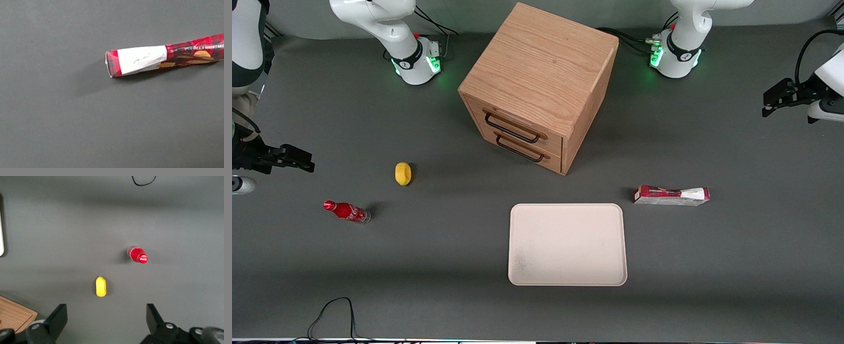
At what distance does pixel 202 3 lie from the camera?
0.58 m

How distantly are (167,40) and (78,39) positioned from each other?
16.5 cm

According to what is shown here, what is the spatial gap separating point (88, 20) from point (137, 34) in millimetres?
94

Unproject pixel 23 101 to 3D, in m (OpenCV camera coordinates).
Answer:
(-0.169, 0.034, 0.582)

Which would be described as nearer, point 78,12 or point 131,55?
point 131,55

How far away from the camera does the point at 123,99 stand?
58.3cm

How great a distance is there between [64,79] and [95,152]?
0.503ft

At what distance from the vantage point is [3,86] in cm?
58.1

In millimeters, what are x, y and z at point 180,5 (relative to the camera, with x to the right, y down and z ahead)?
(126, -144, 577)

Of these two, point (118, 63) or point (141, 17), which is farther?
point (141, 17)

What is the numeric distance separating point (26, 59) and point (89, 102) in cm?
14.3

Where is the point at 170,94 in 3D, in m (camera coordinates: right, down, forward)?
(0.111, 0.021, 0.583)

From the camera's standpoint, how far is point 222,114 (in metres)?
0.58

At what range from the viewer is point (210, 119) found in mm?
585

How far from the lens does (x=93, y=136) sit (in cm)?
58.6

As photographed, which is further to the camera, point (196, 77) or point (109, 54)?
point (196, 77)

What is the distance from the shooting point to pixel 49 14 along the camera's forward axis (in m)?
0.58

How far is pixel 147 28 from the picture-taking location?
0.58 m

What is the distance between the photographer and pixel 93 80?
58.1cm

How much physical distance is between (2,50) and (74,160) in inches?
9.85

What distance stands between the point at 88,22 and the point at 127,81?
0.13 metres
